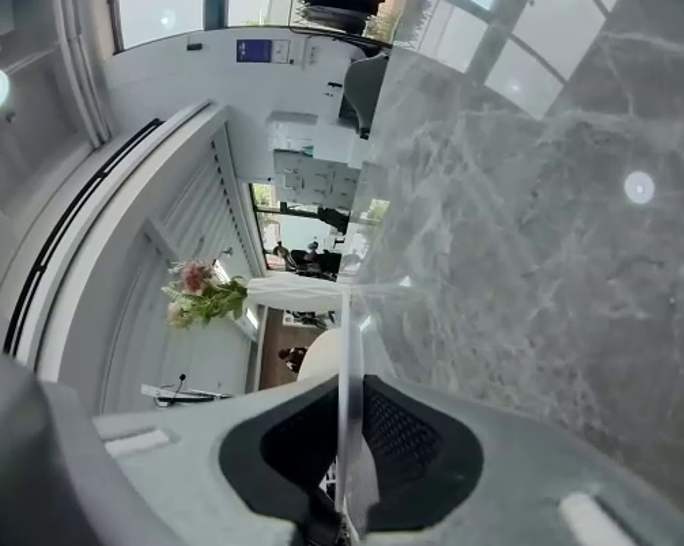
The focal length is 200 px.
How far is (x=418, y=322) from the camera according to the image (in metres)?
0.154

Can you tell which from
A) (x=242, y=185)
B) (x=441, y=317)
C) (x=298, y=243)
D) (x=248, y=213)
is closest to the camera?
(x=441, y=317)

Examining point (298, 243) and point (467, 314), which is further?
point (298, 243)

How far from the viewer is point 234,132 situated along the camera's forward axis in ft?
8.675

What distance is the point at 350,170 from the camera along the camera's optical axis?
279.6 cm

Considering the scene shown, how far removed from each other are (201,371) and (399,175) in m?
4.185

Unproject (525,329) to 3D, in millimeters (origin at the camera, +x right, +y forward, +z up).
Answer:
(75, 64, -23)

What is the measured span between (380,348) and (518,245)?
0.191 metres

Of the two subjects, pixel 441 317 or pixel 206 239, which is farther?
pixel 206 239

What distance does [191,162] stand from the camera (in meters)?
2.294

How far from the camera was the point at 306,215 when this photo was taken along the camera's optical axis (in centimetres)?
458.7

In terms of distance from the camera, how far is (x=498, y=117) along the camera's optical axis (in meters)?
0.079

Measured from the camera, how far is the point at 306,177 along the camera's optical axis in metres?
2.919

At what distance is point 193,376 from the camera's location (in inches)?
107.89

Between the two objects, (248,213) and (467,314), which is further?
(248,213)

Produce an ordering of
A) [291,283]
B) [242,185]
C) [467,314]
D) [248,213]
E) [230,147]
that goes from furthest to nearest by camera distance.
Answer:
1. [248,213]
2. [242,185]
3. [230,147]
4. [291,283]
5. [467,314]

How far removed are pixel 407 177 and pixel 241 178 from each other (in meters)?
4.066

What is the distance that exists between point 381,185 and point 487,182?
21.2cm

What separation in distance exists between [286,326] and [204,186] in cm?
399.4

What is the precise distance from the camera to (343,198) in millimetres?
3245

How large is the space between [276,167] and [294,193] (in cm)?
50.5

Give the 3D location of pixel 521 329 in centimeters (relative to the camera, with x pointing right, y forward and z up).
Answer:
(7.5, 6.6, -2.4)

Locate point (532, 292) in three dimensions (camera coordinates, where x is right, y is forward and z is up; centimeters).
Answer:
(7.7, 6.4, -0.8)
